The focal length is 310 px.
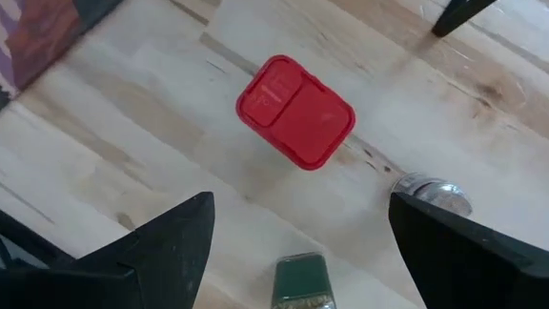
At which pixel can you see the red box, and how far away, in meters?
(295, 112), 0.184 meters

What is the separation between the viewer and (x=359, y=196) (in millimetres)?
269

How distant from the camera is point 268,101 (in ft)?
0.606

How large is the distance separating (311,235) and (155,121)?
0.170 metres

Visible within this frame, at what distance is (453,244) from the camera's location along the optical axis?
7.4cm

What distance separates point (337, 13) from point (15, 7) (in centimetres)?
28.0

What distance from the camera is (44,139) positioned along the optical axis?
281 millimetres

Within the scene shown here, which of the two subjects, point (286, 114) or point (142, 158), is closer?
point (286, 114)

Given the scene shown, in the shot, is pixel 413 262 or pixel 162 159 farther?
pixel 162 159

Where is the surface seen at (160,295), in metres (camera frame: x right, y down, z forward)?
(-0.025, 0.031, 0.067)

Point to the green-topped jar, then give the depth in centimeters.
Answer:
(299,286), 21.9 centimeters

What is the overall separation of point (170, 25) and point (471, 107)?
0.266 meters

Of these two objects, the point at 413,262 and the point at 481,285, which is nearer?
the point at 481,285

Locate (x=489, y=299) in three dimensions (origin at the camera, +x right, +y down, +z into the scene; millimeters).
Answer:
(45, 30, 64)

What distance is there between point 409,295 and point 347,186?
0.112m

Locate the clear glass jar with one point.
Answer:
(432,194)

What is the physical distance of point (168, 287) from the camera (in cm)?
7.1

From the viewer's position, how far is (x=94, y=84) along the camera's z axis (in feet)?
0.900

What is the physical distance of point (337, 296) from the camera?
277 mm

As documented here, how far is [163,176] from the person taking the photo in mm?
277
